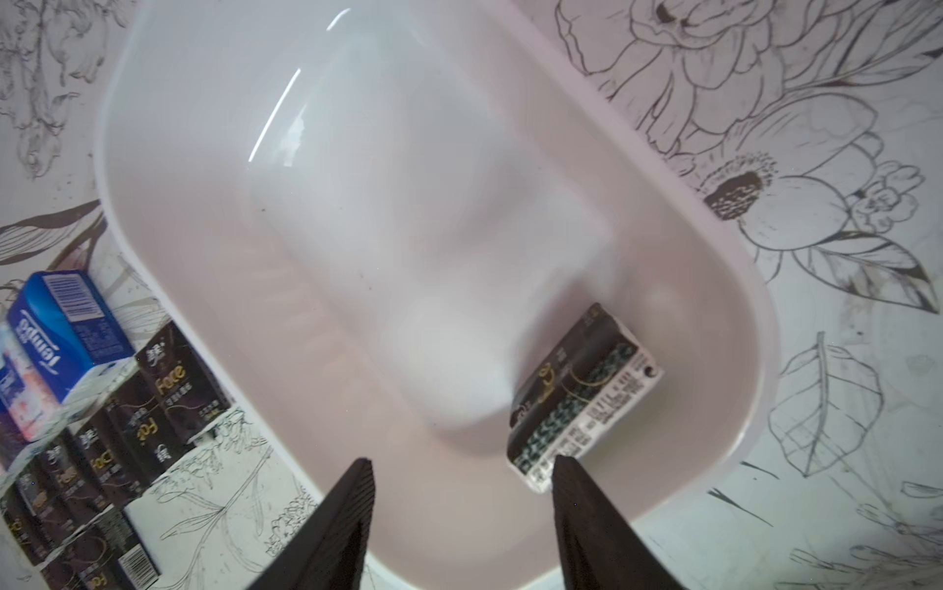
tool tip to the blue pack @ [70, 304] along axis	13.6 cm
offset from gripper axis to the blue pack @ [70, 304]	left 27.5 cm, then down 2.3 cm
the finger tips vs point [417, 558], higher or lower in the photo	higher
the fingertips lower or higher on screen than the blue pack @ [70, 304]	lower
